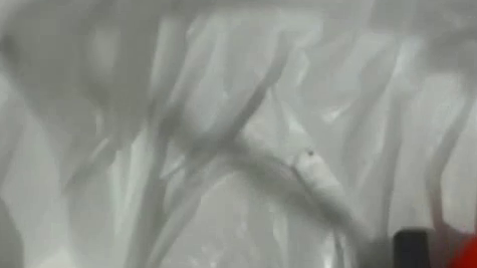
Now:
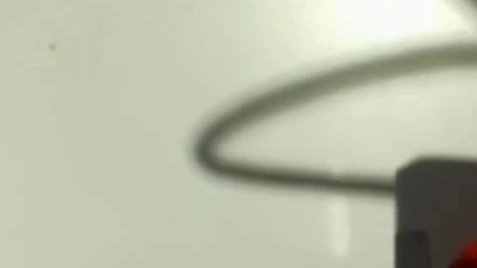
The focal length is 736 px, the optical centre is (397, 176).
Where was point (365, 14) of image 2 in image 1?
out of view
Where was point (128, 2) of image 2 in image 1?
out of view
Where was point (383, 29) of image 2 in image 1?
out of view
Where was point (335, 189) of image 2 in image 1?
out of view
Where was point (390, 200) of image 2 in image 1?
out of view
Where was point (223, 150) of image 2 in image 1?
out of view
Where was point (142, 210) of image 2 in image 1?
out of view
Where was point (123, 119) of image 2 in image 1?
out of view
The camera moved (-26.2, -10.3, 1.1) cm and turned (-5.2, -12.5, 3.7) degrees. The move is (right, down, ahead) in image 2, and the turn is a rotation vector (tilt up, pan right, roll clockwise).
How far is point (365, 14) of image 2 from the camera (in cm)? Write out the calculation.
Match in image 1: out of view, so can't triangulate
Depth ≈ 17.3 cm
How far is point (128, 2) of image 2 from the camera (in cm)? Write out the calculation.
Match in image 1: out of view, so can't triangulate
Depth ≈ 18.3 cm
